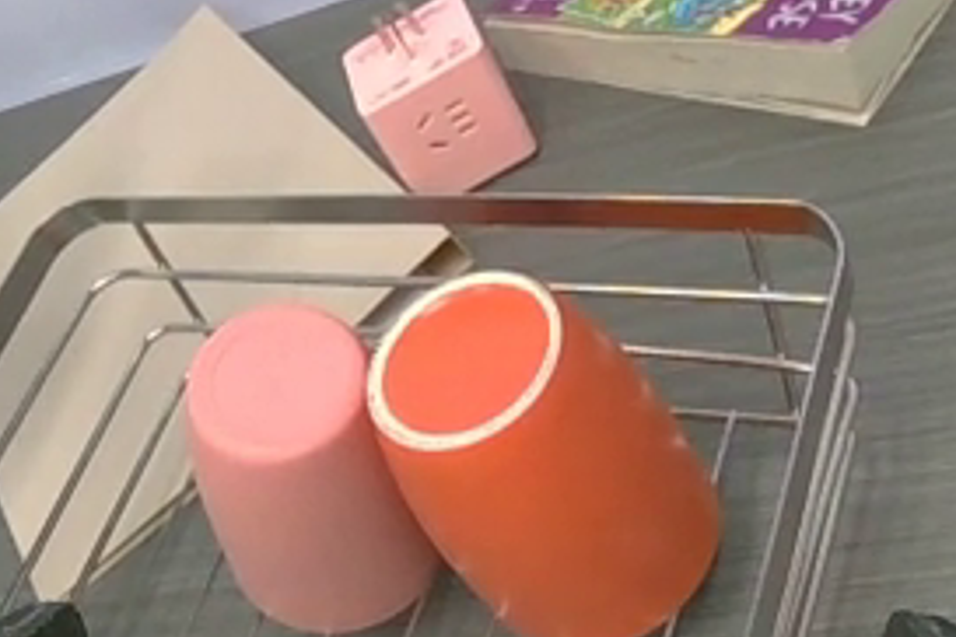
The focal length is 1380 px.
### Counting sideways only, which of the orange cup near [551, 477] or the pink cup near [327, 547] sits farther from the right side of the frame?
the pink cup

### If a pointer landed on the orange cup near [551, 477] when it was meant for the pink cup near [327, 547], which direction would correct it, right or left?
left

